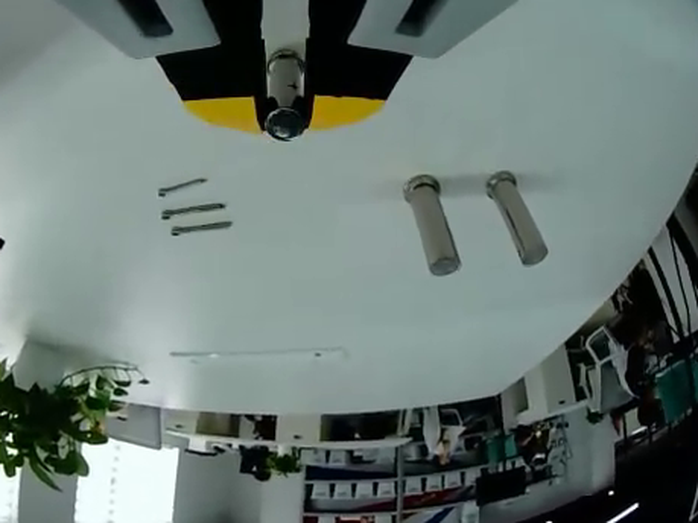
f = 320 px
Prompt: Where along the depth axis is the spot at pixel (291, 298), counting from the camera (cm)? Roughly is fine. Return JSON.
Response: {"result_cm": 33}

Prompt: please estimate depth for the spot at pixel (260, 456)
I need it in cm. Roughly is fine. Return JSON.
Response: {"result_cm": 292}

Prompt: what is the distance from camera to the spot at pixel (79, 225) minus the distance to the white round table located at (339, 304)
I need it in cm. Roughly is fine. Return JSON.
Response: {"result_cm": -13}

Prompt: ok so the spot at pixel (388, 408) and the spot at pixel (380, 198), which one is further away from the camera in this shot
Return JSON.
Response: {"result": "spot at pixel (388, 408)"}

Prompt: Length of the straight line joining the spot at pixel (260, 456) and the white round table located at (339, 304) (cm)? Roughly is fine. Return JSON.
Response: {"result_cm": 342}

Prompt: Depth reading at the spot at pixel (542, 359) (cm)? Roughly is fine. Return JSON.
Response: {"result_cm": 62}

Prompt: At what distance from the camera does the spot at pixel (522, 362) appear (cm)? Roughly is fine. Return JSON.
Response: {"result_cm": 62}

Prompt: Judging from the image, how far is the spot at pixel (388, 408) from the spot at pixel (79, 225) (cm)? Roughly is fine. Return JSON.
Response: {"result_cm": 91}

